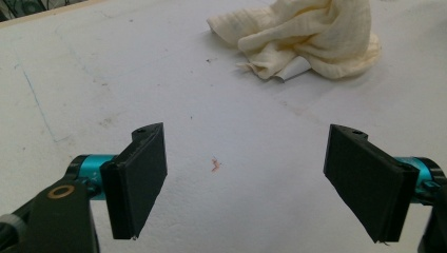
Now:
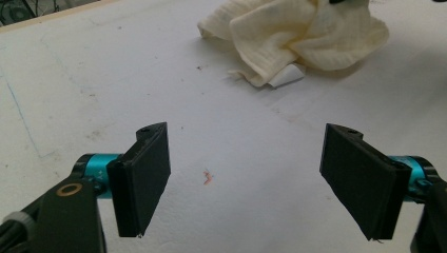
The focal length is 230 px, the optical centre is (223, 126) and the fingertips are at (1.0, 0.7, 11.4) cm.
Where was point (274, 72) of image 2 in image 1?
[281, 66]
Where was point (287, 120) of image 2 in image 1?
[294, 113]
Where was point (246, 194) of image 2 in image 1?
[252, 182]
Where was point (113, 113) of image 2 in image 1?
[124, 102]
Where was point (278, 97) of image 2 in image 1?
[286, 88]
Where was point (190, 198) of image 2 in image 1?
[198, 184]
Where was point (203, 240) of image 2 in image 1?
[211, 224]
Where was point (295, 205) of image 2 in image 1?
[301, 195]
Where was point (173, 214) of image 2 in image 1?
[181, 198]
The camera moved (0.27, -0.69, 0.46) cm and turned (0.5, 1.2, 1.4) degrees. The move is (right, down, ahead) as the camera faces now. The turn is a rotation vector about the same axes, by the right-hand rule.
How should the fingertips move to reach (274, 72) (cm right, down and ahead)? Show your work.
In image 1: (281, 66)
Lens distortion: small
With the camera's turn undone = (281, 66) rotated by (-0.5, -1.2, -1.4) degrees = (274, 67)
Disparity in y = 67 - 72 = -5 px, too small to triangulate
Depth by eye ≈ 24.4 cm
Right of the camera = (x - centre x) · depth / focal length = (274 - 223) · 24.4 / 230 = 5.4 cm
Down from the camera = (y - centre y) · depth / focal length = (72 - 126) · 24.4 / 230 = -5.7 cm
Offset = (right, down, depth) - fingertips = (5.4, -5.7, 24.4) - (1.0, 0.7, 11.4) = (4.4, -6.4, 13.0) cm
Between the fingers? no
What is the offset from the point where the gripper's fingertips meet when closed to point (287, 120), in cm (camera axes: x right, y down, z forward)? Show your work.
In image 1: (294, 113)
Lens distortion: small
With the camera's turn undone = (294, 113) rotated by (-0.5, -1.2, -1.4) degrees = (288, 113)
Disparity in y = 113 - 120 = -7 px, too small to triangulate
Depth by eye ≈ 21.0 cm
Right of the camera = (x - centre x) · depth / focal length = (287 - 223) · 21.0 / 230 = 5.8 cm
Down from the camera = (y - centre y) · depth / focal length = (120 - 126) · 21.0 / 230 = -0.5 cm
Offset = (right, down, depth) - fingertips = (5.8, -0.5, 21.0) - (1.0, 0.7, 11.4) = (4.8, -1.2, 9.6) cm
Between the fingers? no
